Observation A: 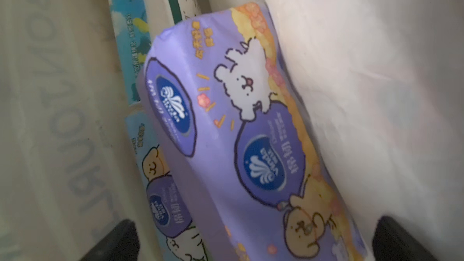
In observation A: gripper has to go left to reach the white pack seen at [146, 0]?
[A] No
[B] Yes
[B] Yes
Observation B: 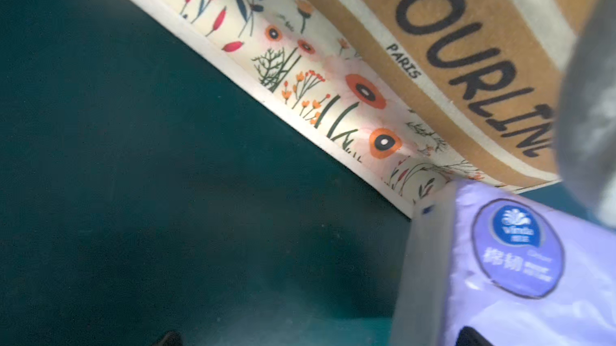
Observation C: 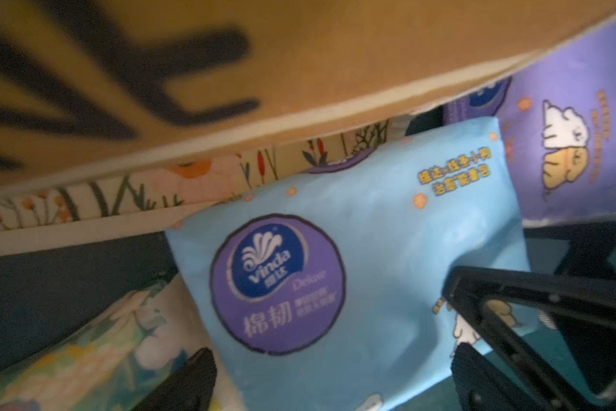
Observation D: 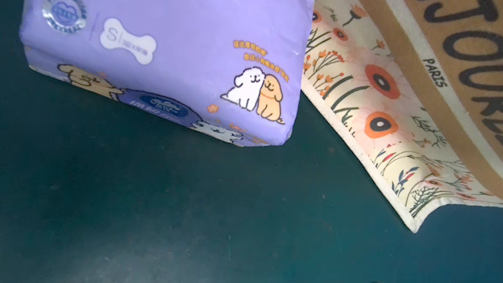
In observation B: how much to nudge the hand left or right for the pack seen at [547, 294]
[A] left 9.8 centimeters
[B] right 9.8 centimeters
[B] right 9.8 centimeters
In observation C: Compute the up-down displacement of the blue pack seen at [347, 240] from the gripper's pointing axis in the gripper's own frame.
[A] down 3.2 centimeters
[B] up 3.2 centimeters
[B] up 3.2 centimeters
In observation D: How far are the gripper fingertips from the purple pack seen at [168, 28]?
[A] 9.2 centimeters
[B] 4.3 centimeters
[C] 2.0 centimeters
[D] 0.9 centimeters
[A] 9.2 centimeters
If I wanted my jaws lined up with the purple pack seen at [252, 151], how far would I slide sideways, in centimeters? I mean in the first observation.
Left 0.3 centimeters
